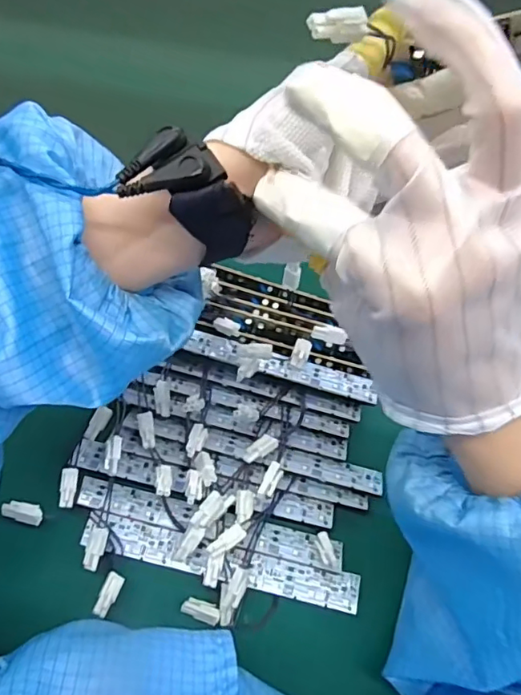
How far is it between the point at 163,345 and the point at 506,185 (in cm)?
15.1

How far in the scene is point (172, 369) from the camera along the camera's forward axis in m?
0.415

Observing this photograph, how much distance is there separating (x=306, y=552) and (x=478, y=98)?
309mm

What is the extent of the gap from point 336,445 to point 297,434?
0.030 m

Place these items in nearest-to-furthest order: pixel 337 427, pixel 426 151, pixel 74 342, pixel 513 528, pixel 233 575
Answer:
pixel 426 151 → pixel 513 528 → pixel 74 342 → pixel 233 575 → pixel 337 427

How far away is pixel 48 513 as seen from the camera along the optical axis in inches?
14.35

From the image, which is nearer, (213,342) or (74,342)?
(74,342)

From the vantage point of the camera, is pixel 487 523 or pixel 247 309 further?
pixel 247 309

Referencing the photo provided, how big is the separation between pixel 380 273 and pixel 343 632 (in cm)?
29.9

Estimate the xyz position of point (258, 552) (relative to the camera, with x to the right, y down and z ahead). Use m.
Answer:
(-0.002, 0.141, 0.377)

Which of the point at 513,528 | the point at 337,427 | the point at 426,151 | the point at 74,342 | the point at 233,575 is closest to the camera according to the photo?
the point at 426,151

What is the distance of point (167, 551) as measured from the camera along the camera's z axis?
38.0 cm

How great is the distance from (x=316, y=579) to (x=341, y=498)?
0.056 metres

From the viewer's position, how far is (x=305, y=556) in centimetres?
37.5

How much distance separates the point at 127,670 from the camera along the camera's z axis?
249mm

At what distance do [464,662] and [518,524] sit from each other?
0.115m

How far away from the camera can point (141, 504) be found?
1.264ft

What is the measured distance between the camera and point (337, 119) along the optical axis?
6.63 inches

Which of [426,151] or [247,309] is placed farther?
[247,309]

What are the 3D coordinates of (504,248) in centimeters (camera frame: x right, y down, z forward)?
(7.6, -3.1, 16.8)

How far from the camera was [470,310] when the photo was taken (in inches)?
6.90

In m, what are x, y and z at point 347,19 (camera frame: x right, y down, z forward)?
(0.033, -0.123, 0.198)

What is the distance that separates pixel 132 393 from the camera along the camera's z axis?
406mm
